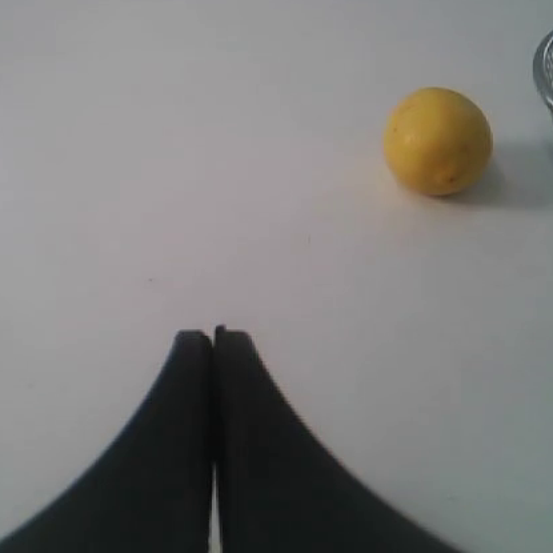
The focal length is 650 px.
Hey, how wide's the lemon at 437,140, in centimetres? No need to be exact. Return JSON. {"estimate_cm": 6}
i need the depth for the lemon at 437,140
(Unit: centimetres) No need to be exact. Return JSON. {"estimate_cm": 34}
